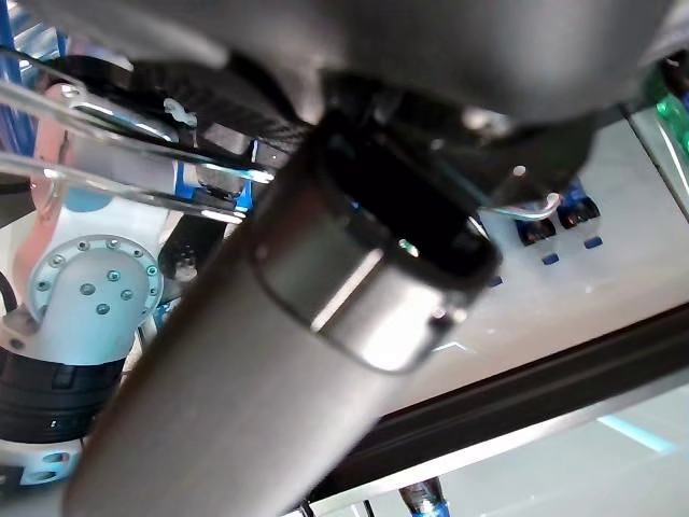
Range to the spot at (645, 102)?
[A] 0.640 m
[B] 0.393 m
A
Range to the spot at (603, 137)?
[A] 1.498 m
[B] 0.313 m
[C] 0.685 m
C
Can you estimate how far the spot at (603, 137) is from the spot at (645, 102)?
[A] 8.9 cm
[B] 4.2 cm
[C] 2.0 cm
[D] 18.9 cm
A
